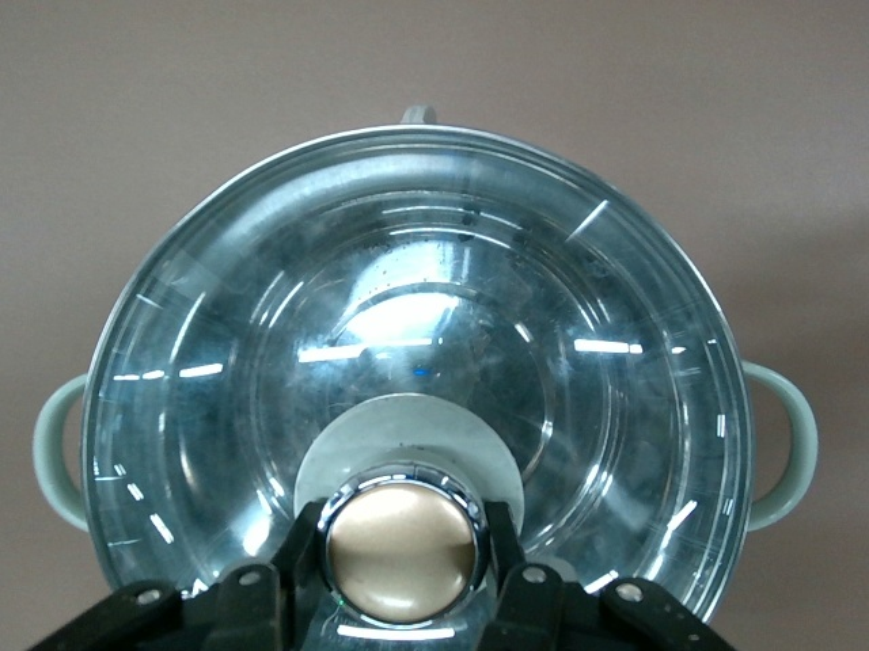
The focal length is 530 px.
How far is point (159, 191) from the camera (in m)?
0.320
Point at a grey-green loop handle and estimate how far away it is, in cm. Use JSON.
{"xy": [770, 507], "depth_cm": 21.6}
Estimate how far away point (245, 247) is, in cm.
19.2
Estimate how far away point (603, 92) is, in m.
0.311
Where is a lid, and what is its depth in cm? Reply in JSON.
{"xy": [454, 265], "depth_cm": 22.0}
